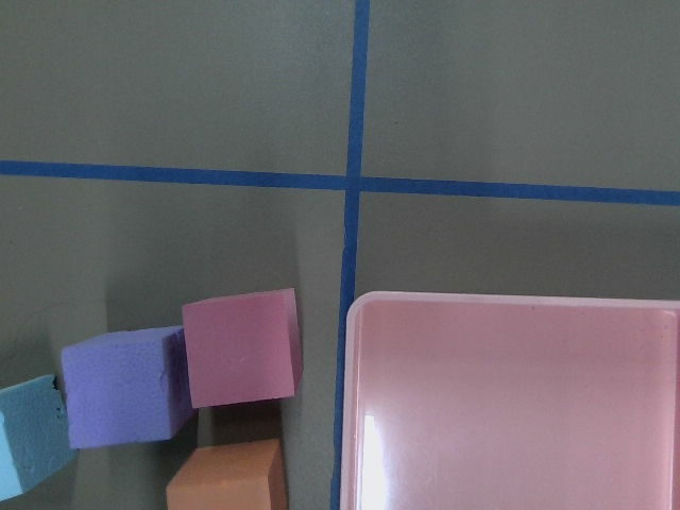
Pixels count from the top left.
Input: Need depth of the spot at <157, 183> from the camera. Report lengths in cm. No need to be exact.
Output: It's about 34 centimetres away.
Input: Give the depth of the spot at <85, 203> relative to the camera. Report lengths in cm. No need to be exact.
Output: Estimated at 34 centimetres.
Input: Depth estimate for the spot at <92, 334>, please. Report lengths in cm. No need to be exact.
Output: The depth is 34 centimetres.
Input: How far does the camera sit from the spot at <663, 400> (cm)? No need to be exact.
Output: Approximately 34 centimetres.
